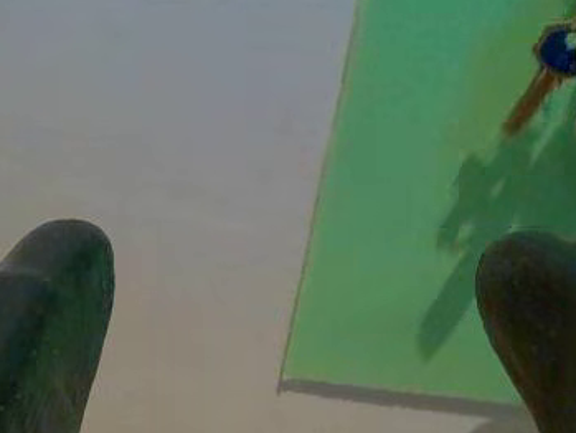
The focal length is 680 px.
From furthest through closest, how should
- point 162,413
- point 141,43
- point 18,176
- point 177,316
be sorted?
1. point 162,413
2. point 177,316
3. point 18,176
4. point 141,43

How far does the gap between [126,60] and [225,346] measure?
215 mm

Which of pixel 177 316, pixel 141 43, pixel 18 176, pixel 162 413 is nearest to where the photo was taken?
pixel 141 43

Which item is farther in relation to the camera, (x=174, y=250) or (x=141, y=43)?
(x=174, y=250)

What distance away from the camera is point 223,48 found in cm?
26.5

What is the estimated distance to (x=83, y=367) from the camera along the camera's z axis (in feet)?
0.279

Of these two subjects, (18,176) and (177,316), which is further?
(177,316)

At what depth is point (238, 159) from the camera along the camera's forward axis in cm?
30.9

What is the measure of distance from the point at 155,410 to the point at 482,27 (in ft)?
1.202

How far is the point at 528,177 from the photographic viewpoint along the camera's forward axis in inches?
11.93

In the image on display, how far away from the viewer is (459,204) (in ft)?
1.043

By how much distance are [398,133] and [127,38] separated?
0.119m

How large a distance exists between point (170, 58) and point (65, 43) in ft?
0.139

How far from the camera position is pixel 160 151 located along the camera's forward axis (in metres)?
0.306

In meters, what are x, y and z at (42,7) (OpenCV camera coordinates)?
(-0.094, -0.080, 0.251)

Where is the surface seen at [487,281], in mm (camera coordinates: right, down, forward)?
(29, 10, 101)

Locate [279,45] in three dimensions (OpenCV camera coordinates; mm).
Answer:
(-3, -67, 263)

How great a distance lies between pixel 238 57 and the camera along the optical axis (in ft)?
0.877

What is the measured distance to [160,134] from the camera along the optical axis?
298 mm

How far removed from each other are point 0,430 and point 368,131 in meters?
0.244

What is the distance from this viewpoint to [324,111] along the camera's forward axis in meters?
0.285

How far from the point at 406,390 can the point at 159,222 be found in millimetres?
209

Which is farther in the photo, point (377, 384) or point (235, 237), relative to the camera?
point (377, 384)
